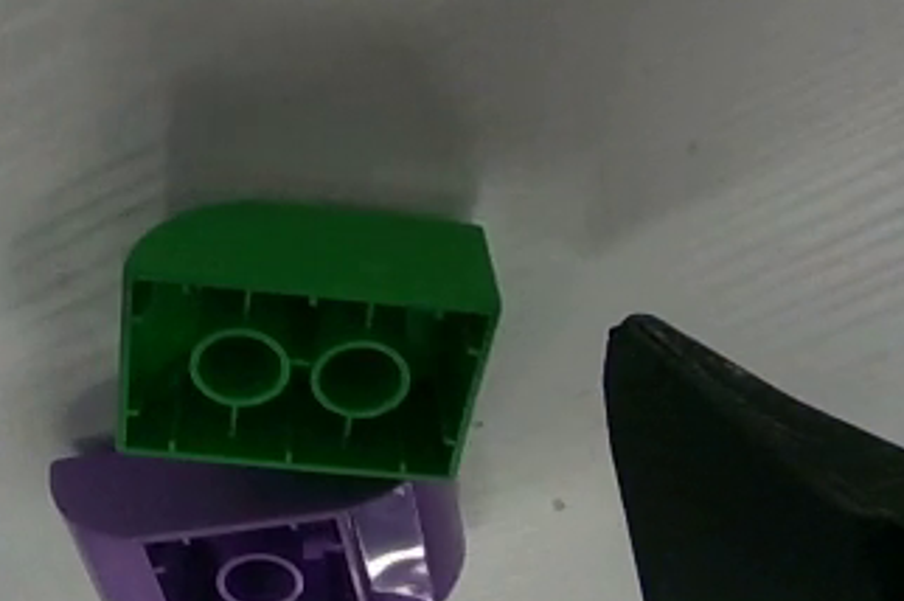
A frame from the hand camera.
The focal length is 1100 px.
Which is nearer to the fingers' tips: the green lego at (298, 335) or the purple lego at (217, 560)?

The answer is the green lego.

